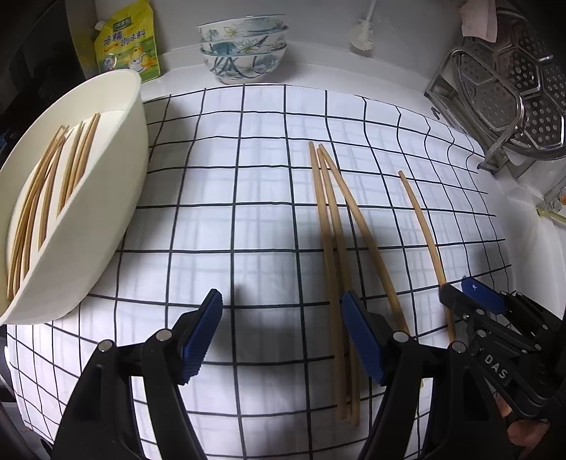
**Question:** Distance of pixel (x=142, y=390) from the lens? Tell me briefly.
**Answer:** Depth: 102 millimetres.

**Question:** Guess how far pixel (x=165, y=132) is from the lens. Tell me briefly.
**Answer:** Somewhere near 194 millimetres.

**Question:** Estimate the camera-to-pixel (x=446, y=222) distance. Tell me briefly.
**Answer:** About 187 millimetres.

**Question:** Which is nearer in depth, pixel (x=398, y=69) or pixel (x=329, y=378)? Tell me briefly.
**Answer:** That's pixel (x=329, y=378).

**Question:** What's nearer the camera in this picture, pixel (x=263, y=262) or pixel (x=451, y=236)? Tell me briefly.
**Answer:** Pixel (x=263, y=262) is closer to the camera.

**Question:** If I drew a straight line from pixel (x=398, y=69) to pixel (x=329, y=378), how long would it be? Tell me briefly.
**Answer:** That's roughly 513 millimetres.

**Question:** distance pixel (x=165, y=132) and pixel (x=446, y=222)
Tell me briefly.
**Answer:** About 324 millimetres.

